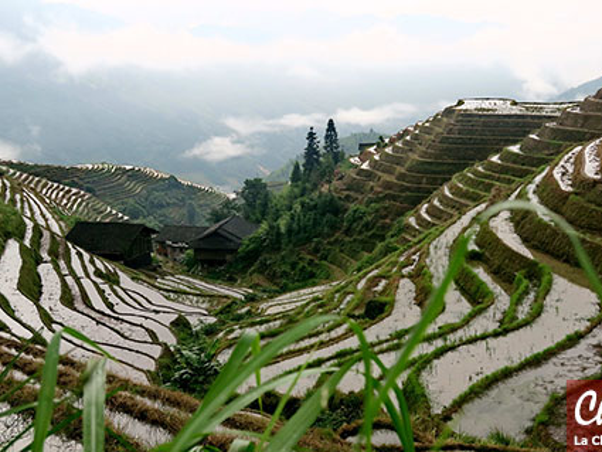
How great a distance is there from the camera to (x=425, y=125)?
60.4 meters

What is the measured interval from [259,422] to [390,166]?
45374 millimetres

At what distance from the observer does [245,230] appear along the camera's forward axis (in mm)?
51134

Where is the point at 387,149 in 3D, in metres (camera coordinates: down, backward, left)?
(-8.79, -58.14, -9.97)

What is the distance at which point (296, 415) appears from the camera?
4.21 feet

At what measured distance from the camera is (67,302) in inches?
929

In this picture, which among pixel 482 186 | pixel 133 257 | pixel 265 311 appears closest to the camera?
pixel 265 311

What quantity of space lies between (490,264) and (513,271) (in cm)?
139

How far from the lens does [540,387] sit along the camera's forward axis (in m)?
9.30

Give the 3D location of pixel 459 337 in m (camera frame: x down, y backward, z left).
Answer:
(2.88, -12.91, -4.09)

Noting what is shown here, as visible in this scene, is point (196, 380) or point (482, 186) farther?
point (482, 186)

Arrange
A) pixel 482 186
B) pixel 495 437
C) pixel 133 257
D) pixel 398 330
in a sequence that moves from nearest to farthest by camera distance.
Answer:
pixel 495 437 → pixel 398 330 → pixel 482 186 → pixel 133 257

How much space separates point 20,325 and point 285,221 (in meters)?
28.8

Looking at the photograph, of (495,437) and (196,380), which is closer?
(495,437)

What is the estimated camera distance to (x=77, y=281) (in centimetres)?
2689

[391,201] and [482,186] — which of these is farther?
[391,201]

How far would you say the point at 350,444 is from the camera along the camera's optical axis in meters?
6.00

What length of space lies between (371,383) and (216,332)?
24.4 meters

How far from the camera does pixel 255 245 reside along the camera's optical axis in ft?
150

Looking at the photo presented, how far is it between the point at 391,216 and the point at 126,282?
66.1 feet

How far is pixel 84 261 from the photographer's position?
3164 centimetres

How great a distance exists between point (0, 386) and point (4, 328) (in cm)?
1065

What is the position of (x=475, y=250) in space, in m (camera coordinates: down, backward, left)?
(0.98, -20.28, -7.07)
